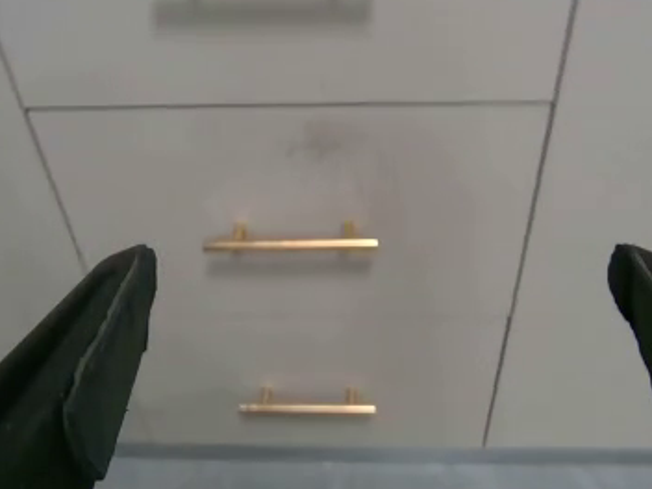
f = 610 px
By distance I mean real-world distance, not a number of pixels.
How far from point (156, 417) is point (154, 71)? -> 45.7 cm or so.
How far from point (63, 26) is point (304, 351)? -> 38.6 cm or so.
How far from point (426, 263) is point (263, 87)? -> 22.7 cm or so.
distance from camera to point (63, 26)? -> About 42.6 cm.
nearer the camera? point (489, 441) or point (426, 263) -> That's point (426, 263).
Guess how far point (156, 417) is from the lens. -> I'd say 73.9 cm.
